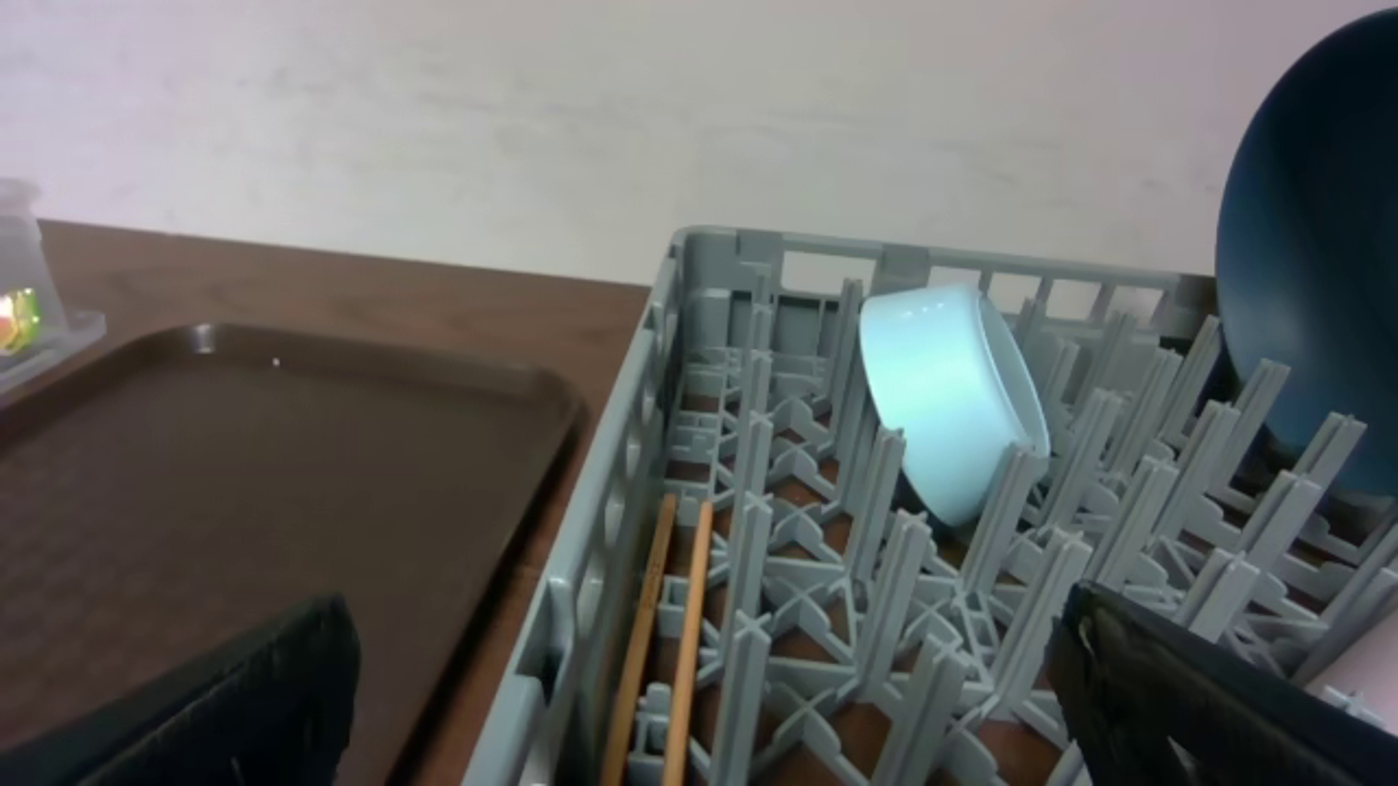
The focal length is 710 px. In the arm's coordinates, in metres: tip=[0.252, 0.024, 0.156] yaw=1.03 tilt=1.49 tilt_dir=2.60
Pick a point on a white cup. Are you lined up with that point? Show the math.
White cup: at (953, 394)
Where the gripper would land if lowered vertically: below the image
Gap right in the image ≈ 0.116 m
Gap up in the image ≈ 0.205 m
Image right, in the arm's axes = (cos(yaw), sin(yaw)) = (cos(1.03), sin(1.03)) = (0.515, 0.857)
Image up, in the arm's axes = (-sin(yaw), cos(yaw)) = (-0.857, 0.515)
Move = gap right * image right + gap up * image up = 0.116 * (0.515, 0.857) + 0.205 * (-0.857, 0.515) = (-0.116, 0.205) m
New position = tip + move = (0.252, 0.024) + (-0.116, 0.205) = (0.136, 0.229) m
Length of the move = sqrt((-0.116)^2 + 0.205^2) = 0.236 m
Lined up (within 0.02 m)? 0.236 >= 0.02, so no
